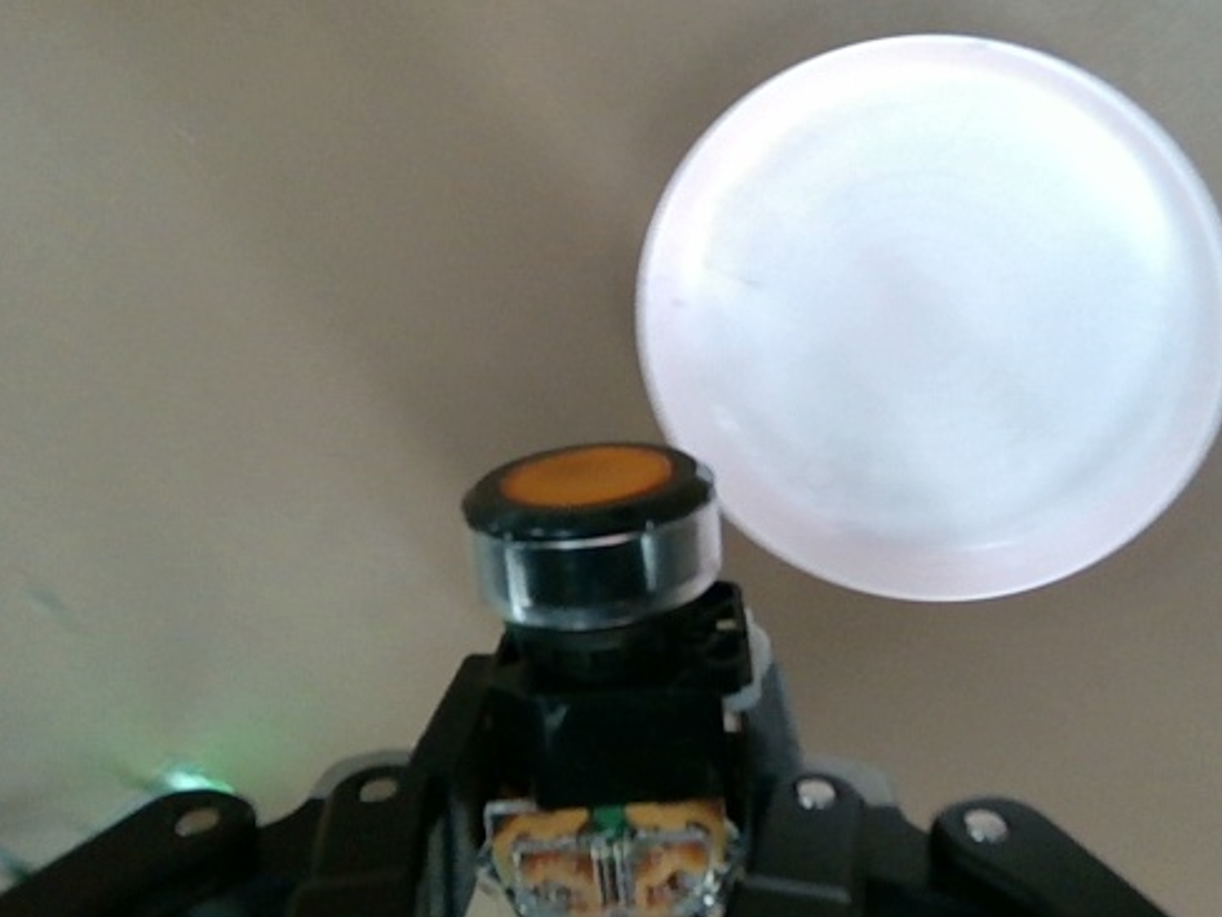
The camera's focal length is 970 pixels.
Quick one: depth of the orange switch at <594, 562>? Answer in m.
0.125
Quick one: depth of the pink plate at <947, 311>? Answer in m.
0.316
Now find how far the orange switch at <594, 562> is from the pink plate at <947, 311>. Answer in m.
0.218
Teleop here, how wide is the orange switch at <594, 562> so I can set the jaws? Answer in m.
0.034
